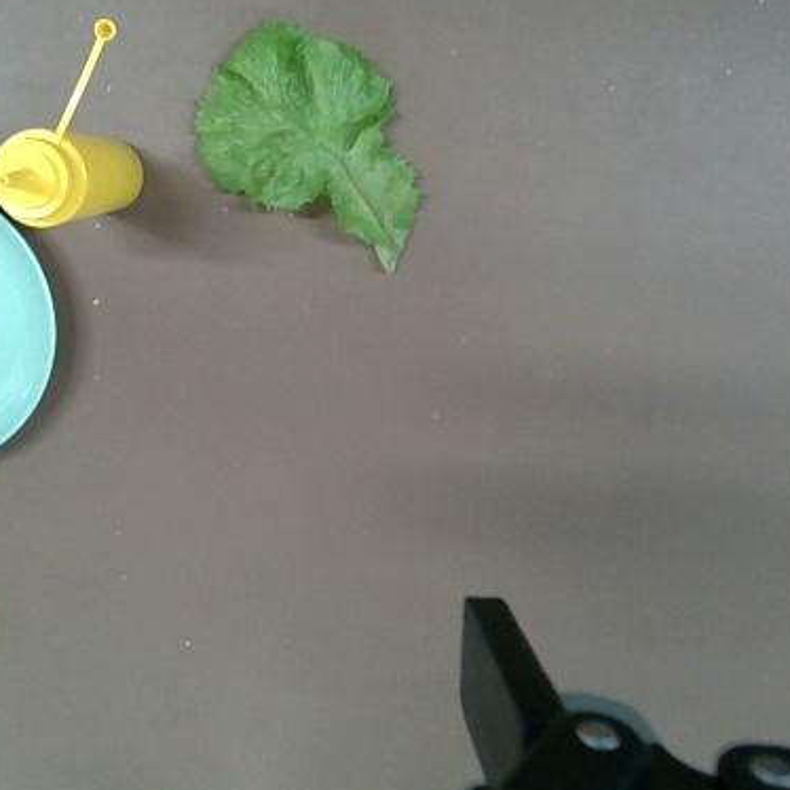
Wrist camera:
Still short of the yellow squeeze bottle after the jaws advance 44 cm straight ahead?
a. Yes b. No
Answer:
b.
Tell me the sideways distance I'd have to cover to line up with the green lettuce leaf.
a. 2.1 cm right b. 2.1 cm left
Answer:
a.
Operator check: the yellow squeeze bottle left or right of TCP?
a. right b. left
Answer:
b.
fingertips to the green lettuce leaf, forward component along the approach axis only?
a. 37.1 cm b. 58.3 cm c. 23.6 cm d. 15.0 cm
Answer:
a.
